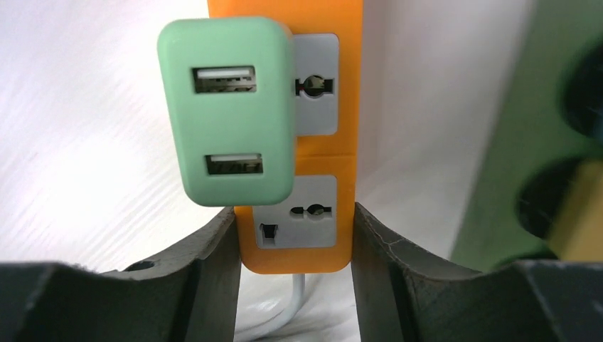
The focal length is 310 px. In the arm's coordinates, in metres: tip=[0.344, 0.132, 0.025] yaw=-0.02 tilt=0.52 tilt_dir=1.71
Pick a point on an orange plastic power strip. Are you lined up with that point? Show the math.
Orange plastic power strip: at (311, 16)
Spot straight below the gripper: (296, 206)
Error right in the picture ≈ 0.007 m
Error up in the picture ≈ 0.081 m
Picture right, in the arm's axes = (cos(yaw), sin(yaw)) = (cos(-0.02), sin(-0.02)) = (1.000, -0.020)
Picture up, in the arm's axes = (-sin(yaw), cos(yaw)) = (0.020, 1.000)
Move = error right × picture right + error up × picture up = 0.007 × (1.000, -0.020) + 0.081 × (0.020, 1.000) = (0.009, 0.081) m
New position = tip + move = (0.344, 0.132) + (0.009, 0.081) = (0.353, 0.213) m
Distance to move = √(0.009² + 0.081²) = 0.081 m
Lined up (within 0.02 m)? 0.081 ≥ 0.02, so no
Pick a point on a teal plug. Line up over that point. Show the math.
Teal plug: at (227, 64)
Spot straight below the gripper: (296, 206)
Error right in the picture ≈ -0.010 m
Error up in the picture ≈ 0.068 m
Picture right, in the arm's axes = (cos(yaw), sin(yaw)) = (cos(-0.02), sin(-0.02)) = (1.000, -0.020)
Picture up, in the arm's axes = (-sin(yaw), cos(yaw)) = (0.020, 1.000)
Move = error right × picture right + error up × picture up = -0.010 × (1.000, -0.020) + 0.068 × (0.020, 1.000) = (-0.009, 0.068) m
New position = tip + move = (0.344, 0.132) + (-0.009, 0.068) = (0.335, 0.200) m
Distance to move = √((-0.009)² + 0.068²) = 0.069 m
Lined up before moving (within 0.02 m)? 0.069 ≥ 0.02, so no
